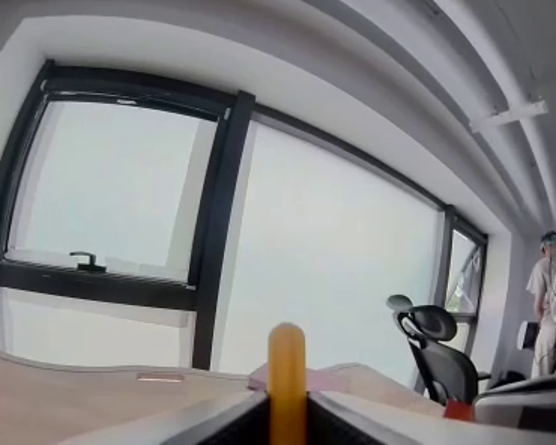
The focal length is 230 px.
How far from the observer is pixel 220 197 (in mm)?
891

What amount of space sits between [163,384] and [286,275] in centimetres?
73.7

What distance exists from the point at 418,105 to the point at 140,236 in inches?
59.28

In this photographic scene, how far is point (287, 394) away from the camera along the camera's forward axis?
0.08m

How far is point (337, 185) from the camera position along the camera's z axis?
1263mm

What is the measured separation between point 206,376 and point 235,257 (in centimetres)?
54.9

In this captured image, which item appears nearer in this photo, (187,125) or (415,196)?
(187,125)

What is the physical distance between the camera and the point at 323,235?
1.18m

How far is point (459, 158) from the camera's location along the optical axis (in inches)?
49.56

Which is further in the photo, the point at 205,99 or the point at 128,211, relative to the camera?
the point at 205,99

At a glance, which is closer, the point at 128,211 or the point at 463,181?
the point at 128,211

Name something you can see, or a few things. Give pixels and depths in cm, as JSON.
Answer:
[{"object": "screwdriver", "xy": [286, 423], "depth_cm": 7.6}]

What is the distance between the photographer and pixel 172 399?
353 mm

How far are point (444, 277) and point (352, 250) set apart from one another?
95.1 cm

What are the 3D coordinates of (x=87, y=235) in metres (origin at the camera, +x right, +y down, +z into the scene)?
(-0.748, 0.011, 0.758)

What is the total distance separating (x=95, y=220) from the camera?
0.78m

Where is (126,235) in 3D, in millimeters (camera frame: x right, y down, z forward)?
(-600, 26, 820)

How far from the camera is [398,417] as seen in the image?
2.09 inches
